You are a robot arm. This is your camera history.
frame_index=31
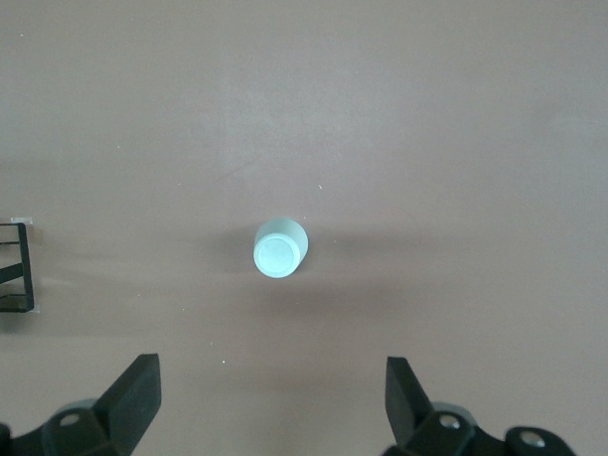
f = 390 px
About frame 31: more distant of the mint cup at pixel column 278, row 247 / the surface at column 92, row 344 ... the surface at column 92, row 344
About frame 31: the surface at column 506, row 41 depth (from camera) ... 20in
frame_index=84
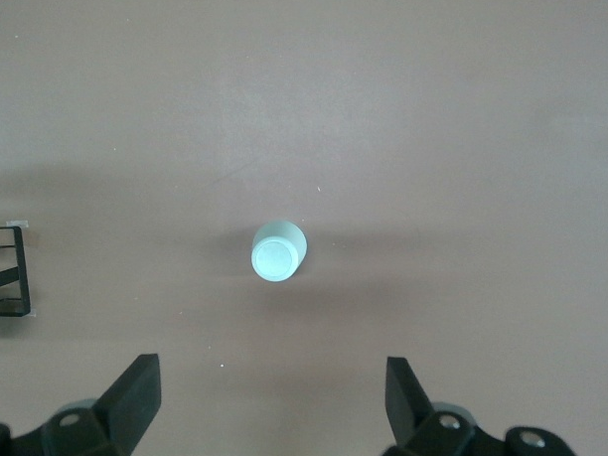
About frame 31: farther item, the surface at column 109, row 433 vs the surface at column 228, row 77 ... the surface at column 228, row 77
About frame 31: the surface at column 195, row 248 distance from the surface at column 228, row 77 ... 10in
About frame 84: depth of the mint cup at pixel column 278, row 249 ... 18in
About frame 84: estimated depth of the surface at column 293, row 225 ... 21in
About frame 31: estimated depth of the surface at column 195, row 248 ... 22in
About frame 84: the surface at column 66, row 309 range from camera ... 22in
